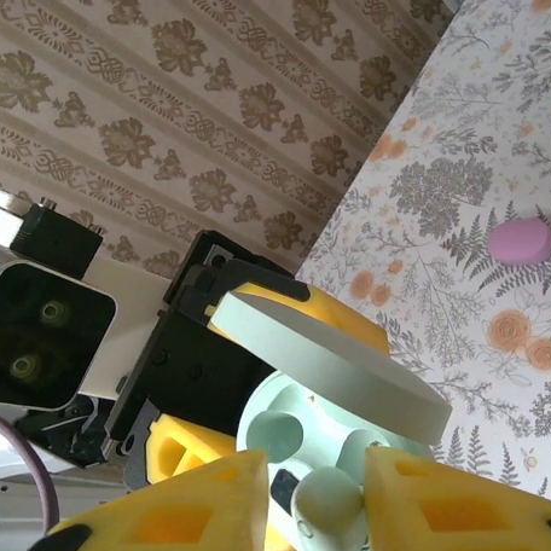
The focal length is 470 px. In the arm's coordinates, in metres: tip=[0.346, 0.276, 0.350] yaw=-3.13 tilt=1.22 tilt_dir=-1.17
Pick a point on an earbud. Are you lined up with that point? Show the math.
Earbud: pixel (329, 514)
Going straight down, the gripper lands at: (320, 470)
Offset right in the picture: about 0.001 m
Offset up in the picture: about -0.008 m
Picture right, in the arm's axes = (cos(yaw), sin(yaw)) = (cos(-3.13), sin(-3.13)) = (-1.000, -0.012)
Picture up, in the arm's axes = (-sin(yaw), cos(yaw)) = (0.012, -1.000)
Move = offset right * picture right + offset up * picture up = 0.001 * (-1.000, -0.012) + (-0.008) * (0.012, -1.000) = (-0.001, 0.008) m
New position = tip + move = (0.346, 0.276) + (-0.001, 0.008) = (0.345, 0.284) m
Length of the move = sqrt((-0.001)^2 + 0.008^2) = 0.008 m
Lined up (within 0.02 m)? 0.008 < 0.02, so yes
